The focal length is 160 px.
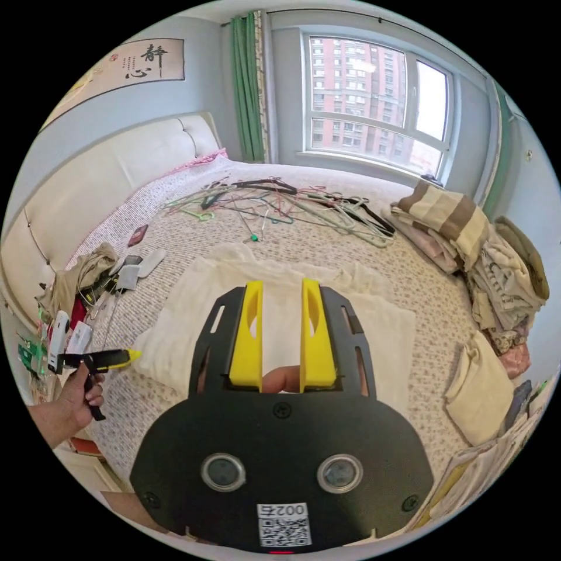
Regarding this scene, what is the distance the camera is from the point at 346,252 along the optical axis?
0.509 meters

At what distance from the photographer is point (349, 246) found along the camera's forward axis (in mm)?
524

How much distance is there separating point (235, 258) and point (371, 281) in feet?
1.407

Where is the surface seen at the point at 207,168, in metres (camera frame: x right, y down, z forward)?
(-0.669, -1.019, 1.144)

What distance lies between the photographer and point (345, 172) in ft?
3.592

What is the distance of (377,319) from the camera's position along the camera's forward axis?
0.361 meters

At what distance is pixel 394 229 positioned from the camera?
0.558 m

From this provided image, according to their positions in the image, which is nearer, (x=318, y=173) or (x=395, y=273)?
(x=395, y=273)

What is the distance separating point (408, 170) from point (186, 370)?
9.609 feet

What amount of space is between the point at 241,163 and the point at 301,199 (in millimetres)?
1053

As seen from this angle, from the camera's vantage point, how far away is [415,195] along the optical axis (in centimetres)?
47.7

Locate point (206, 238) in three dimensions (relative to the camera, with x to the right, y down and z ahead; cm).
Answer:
(-30.2, -17.9, 59.3)

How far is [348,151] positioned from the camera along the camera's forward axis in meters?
1.752

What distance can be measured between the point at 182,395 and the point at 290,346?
0.261 m

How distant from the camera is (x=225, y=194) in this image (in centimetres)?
84.2

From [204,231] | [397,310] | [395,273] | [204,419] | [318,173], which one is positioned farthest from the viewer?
[318,173]

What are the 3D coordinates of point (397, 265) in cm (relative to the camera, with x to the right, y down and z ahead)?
(39.2, -6.1, 47.6)

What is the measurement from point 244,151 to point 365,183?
1738 millimetres

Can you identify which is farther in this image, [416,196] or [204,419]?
[416,196]

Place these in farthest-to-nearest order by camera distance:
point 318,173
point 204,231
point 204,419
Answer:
point 318,173 > point 204,231 > point 204,419

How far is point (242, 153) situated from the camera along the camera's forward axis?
1782mm

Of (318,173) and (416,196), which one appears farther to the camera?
(318,173)

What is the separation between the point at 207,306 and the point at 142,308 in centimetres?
23.1
